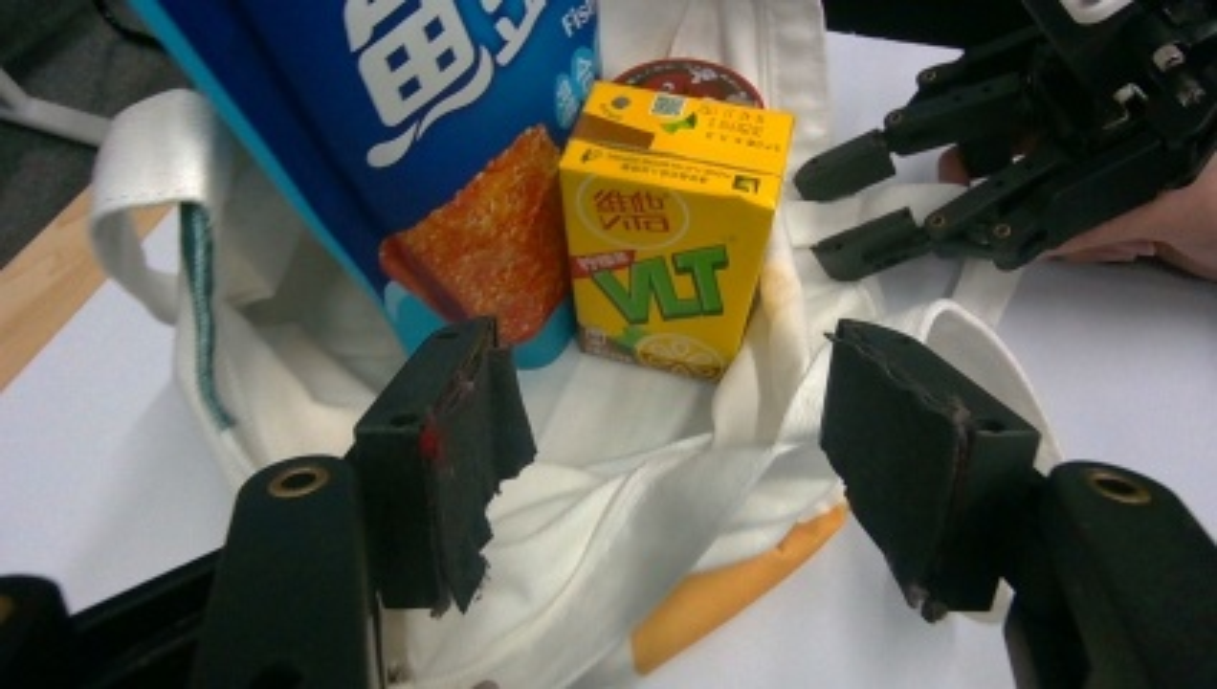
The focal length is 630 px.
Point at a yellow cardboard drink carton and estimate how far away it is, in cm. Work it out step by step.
Pixel: (673, 159)
Endpoints: (563, 209), (766, 249)
Apparent size = √((766 - 563)² + (249 - 209)²) = 207 px
Actual size ≈ 6.2 cm
Distance from the camera = focal length × actual size / apparent size = 630 × 6.2 / 207 = 18.9 cm
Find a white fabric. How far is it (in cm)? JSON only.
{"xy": [678, 475], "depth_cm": 15.3}
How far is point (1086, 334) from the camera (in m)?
0.27
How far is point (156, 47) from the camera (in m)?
1.47
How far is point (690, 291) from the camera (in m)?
0.21
